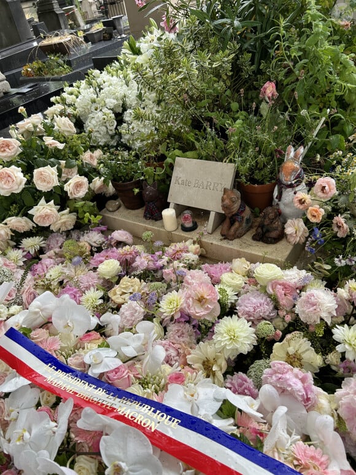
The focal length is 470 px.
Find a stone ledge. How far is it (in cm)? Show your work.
Position in the image: (207, 240)
Endpoints: (102, 216), (297, 257)
Size in pixels = √((297 − 102)² + (257 − 216)²) = 199 px
Real size ≈ 64.2 cm
Distance from the camera = focal length × real size ÷ size in pixels = 470 × 64.2 ÷ 199 = 151.6 cm
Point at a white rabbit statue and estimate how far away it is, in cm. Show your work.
Position in the image: (290, 184)
Endpoints: (285, 222), (291, 145)
Size in pixels = √((291 − 285)² + (222 − 145)²) = 77 px
Real size ≈ 22.6 cm
Distance from the camera = focal length × real size ÷ size in pixels = 470 × 22.6 ÷ 77 = 137.9 cm
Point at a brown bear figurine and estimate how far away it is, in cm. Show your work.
Position in the image: (234, 215)
Endpoints: (232, 190), (237, 237)
Size in pixels = √((237 − 232)² + (237 − 190)²) = 47 px
Real size ≈ 14.9 cm
Distance from the camera = focal length × real size ÷ size in pixels = 470 × 14.9 ÷ 47 = 149.0 cm
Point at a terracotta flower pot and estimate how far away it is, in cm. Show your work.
Position in the image: (258, 195)
Endpoints: (241, 194), (272, 195)
Size in pixels = √((272 − 241)² + (195 − 194)²) = 31 px
Real size ≈ 10.1 cm
Distance from the camera = focal length × real size ÷ size in pixels = 470 × 10.1 ÷ 31 = 153.1 cm
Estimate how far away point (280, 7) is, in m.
1.620
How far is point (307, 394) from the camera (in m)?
0.926
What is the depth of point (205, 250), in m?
1.526
